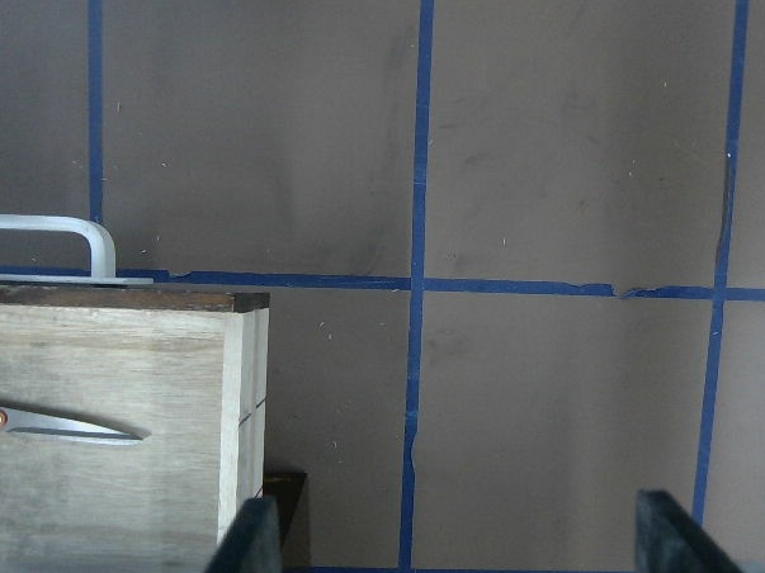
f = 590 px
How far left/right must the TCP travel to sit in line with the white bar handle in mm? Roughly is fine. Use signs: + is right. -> -169
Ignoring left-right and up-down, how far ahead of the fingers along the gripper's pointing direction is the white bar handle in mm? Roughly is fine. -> 145
